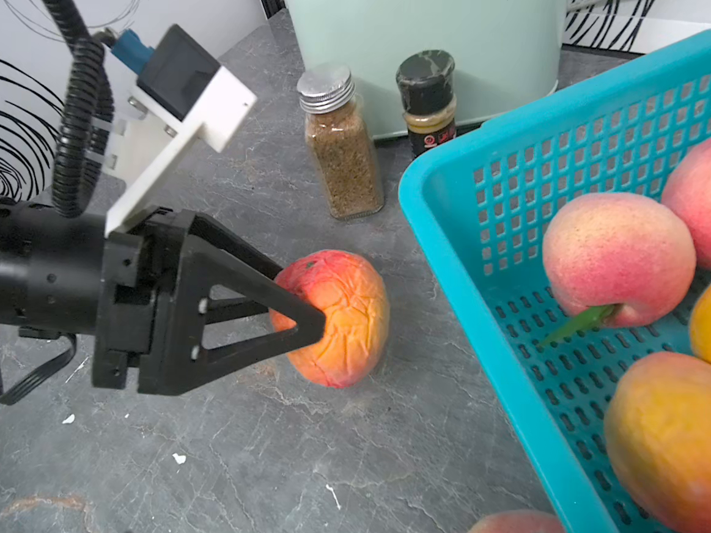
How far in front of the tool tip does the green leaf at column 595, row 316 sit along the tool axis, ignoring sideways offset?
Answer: Still 13.1 centimetres.
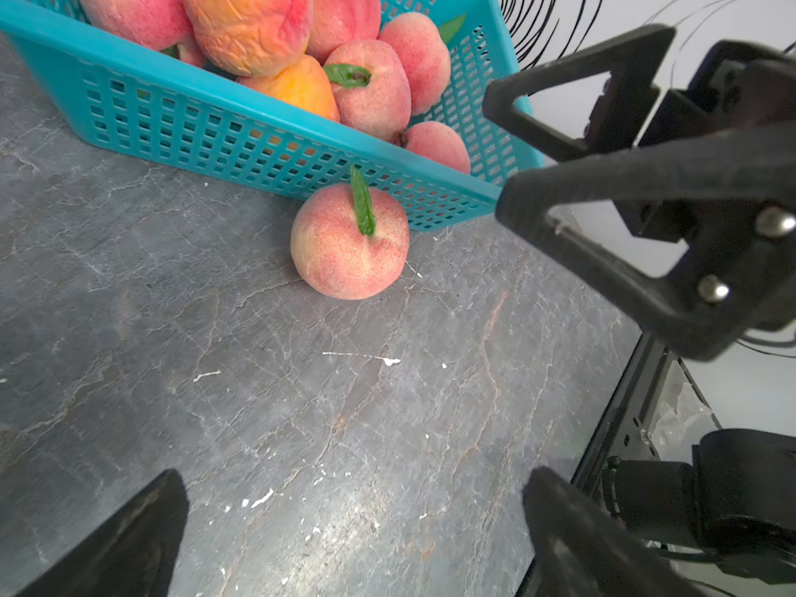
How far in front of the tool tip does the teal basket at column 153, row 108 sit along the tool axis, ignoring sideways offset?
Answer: Still 13.3 centimetres.
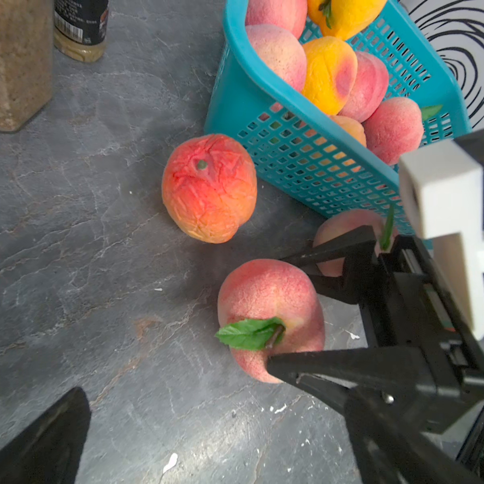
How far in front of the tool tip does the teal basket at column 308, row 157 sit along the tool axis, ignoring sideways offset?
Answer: Still 16.0 centimetres.
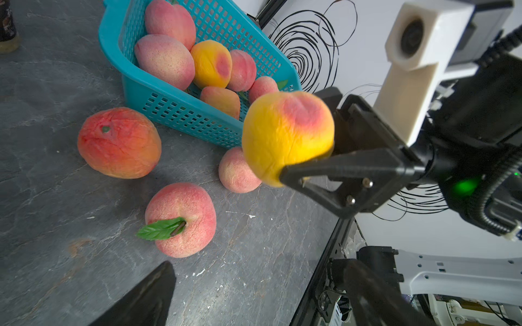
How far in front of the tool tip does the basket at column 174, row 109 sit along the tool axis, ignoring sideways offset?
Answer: Still 17.1 centimetres.
